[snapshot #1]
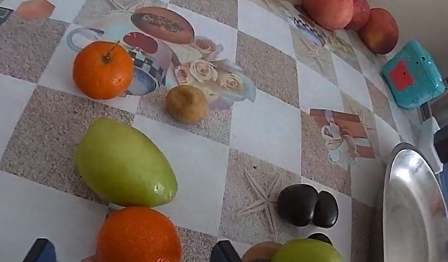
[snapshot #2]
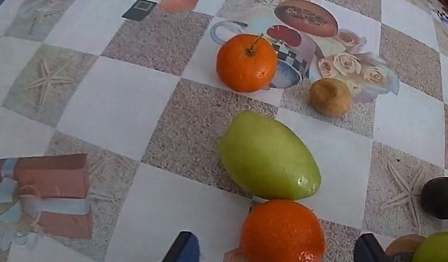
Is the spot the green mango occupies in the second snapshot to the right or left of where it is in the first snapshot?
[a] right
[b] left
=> [a] right
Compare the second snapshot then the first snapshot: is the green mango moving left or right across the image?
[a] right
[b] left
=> [b] left
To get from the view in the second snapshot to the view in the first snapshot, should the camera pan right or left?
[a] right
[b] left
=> [a] right
